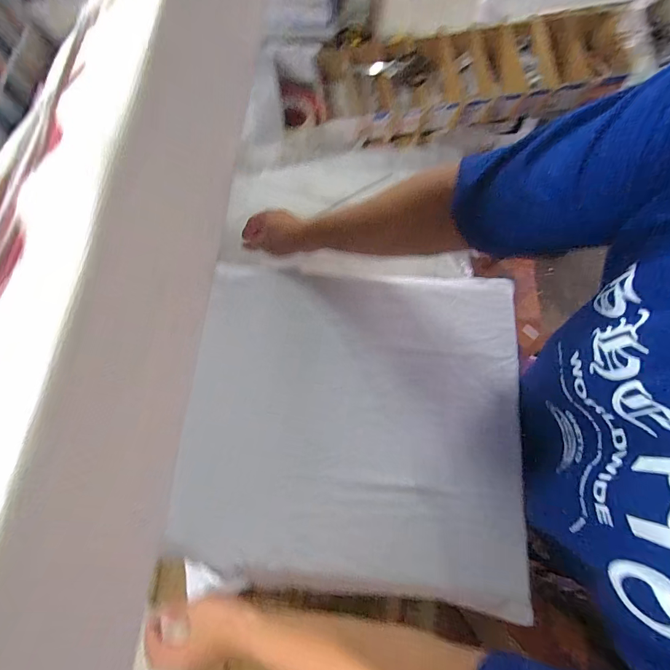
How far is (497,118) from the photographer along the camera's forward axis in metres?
0.78

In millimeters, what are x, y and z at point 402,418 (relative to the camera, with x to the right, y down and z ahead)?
(90, 112, 467)

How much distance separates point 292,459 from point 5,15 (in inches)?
37.22

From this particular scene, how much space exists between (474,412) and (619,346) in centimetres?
24.2

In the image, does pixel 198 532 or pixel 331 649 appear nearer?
pixel 331 649

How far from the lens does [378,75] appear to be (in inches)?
27.67

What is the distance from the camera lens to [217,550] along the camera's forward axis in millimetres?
406

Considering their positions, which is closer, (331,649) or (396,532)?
(331,649)

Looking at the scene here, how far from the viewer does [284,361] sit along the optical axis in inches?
18.97

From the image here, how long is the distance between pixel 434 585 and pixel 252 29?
98.1 cm

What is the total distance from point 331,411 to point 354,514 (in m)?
0.13

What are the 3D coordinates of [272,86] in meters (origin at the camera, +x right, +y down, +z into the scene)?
(-0.121, -0.483, 0.680)

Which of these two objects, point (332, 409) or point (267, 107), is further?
point (267, 107)

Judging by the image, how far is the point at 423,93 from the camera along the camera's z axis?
28.67 inches

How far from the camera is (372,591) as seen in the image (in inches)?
16.36

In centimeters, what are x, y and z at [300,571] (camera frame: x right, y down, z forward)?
(-4.0, 28.0, 41.3)

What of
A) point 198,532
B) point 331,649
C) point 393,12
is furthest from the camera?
point 393,12

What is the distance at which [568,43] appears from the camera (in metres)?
0.75

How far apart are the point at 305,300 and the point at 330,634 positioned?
1.217 feet

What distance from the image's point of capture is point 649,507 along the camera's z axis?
21.5 cm

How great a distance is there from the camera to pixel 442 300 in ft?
1.66

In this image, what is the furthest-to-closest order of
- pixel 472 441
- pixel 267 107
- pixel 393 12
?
pixel 393 12 > pixel 267 107 > pixel 472 441

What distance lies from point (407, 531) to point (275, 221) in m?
0.46
